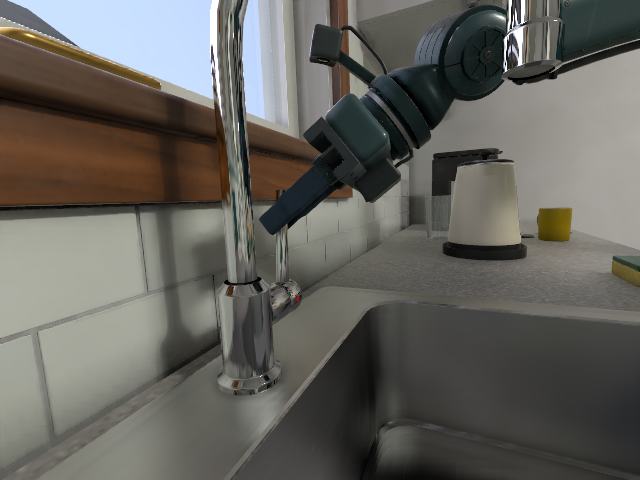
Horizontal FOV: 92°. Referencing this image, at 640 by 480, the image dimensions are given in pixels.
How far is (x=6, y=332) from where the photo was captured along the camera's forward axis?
18.3 cm

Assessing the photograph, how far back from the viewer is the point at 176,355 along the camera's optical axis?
0.966 ft

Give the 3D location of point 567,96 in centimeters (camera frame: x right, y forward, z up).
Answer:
(106.7, 132.6, 61.9)

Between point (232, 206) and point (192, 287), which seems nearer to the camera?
point (232, 206)

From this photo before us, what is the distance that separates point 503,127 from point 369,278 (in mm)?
1302

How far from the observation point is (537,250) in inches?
30.33

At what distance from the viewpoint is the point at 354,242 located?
0.794m

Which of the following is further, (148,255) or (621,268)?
(621,268)

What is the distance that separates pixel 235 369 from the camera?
23.7 centimetres

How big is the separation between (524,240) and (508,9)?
37.58 inches

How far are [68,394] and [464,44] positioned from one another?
0.370 metres

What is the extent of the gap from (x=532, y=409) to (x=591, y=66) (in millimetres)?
1565

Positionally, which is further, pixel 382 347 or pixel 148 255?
pixel 382 347

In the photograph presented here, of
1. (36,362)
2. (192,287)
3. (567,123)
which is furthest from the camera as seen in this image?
(567,123)

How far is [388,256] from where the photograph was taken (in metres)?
0.771

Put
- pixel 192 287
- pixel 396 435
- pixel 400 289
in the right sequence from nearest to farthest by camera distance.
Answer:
pixel 192 287
pixel 396 435
pixel 400 289

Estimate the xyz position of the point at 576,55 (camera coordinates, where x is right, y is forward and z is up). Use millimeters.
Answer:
(203, 244, 146)

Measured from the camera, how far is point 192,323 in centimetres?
31.2

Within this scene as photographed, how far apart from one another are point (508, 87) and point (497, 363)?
58.10 inches

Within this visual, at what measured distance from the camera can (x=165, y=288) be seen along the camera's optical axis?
0.933 ft

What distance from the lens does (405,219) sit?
1548 millimetres

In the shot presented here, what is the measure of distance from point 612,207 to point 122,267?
1775 mm

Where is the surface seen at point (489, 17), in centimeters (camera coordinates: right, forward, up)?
(11.7, 21.3, 15.4)
